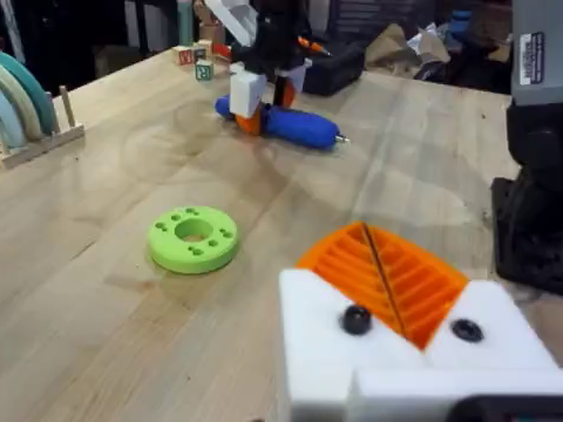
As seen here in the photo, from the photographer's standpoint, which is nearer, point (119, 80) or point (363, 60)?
point (119, 80)

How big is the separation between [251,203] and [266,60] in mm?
209

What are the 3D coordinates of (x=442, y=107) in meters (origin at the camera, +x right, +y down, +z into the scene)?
(0.296, -0.191, 0.804)

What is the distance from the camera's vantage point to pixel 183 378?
0.308 meters

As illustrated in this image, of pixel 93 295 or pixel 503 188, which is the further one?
pixel 503 188

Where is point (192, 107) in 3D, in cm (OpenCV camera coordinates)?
(-15.2, -17.8, 72.7)

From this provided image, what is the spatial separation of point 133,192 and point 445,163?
42.6cm

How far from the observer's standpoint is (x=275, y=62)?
579 millimetres

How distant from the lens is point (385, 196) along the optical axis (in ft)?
1.753

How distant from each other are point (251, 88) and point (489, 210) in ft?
1.103

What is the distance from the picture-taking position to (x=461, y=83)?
1710 millimetres

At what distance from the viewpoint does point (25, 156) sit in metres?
0.537

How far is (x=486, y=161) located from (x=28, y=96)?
62.2cm

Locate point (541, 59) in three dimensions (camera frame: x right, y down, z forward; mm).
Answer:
(225, -132, 383)

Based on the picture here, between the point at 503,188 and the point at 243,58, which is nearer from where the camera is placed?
the point at 503,188

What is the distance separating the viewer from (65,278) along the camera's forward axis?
1.243 feet

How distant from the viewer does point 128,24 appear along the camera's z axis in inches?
116.91

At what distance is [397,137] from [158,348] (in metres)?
0.497

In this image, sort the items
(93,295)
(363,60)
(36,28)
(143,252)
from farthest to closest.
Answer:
1. (36,28)
2. (363,60)
3. (143,252)
4. (93,295)

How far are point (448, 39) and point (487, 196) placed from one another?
1462 millimetres

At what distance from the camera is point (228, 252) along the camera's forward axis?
1.316 feet

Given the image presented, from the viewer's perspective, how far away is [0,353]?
311 millimetres

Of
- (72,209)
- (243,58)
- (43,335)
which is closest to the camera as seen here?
(43,335)
